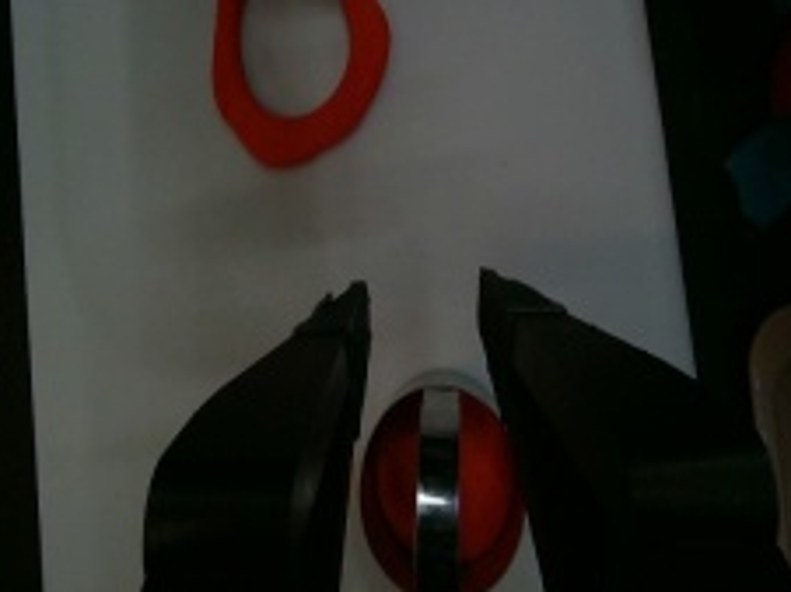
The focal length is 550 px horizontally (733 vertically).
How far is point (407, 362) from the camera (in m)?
0.198
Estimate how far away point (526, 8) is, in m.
0.200
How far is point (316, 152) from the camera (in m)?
0.204
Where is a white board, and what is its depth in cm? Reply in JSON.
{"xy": [516, 124], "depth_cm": 19.8}
